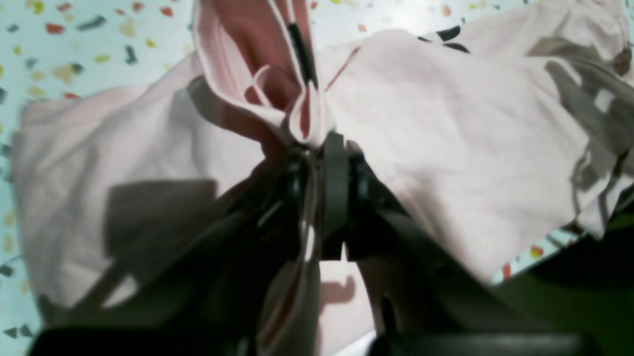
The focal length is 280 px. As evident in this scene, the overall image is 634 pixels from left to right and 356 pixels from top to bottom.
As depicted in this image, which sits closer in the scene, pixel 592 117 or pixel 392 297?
pixel 392 297

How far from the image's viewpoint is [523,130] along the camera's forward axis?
8.36 inches

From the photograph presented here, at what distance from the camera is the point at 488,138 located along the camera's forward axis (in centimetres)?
20.7

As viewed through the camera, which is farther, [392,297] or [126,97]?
[126,97]

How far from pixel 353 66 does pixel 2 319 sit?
0.860 ft

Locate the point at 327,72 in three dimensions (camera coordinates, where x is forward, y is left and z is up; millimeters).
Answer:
(207, -8, 77)

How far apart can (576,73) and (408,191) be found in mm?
198

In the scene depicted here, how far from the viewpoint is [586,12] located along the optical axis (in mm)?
279

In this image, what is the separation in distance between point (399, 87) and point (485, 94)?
0.064 m

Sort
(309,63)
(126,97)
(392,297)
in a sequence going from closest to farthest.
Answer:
(392,297), (309,63), (126,97)

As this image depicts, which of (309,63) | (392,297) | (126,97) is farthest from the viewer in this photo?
(126,97)

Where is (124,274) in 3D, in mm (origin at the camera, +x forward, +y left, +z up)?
(153, 103, -52)

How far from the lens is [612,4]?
0.303 metres

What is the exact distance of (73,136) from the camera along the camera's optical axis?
0.561 ft

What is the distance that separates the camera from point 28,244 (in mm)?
159

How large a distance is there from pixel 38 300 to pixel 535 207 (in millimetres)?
327

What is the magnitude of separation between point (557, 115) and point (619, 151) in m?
0.074

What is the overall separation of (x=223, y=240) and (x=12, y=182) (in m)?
0.189

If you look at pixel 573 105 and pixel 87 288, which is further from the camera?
pixel 573 105

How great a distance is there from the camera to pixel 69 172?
0.163m

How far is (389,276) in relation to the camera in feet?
0.240

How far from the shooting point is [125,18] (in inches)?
8.04

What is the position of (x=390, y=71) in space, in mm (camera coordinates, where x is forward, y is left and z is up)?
(208, -54, 79)
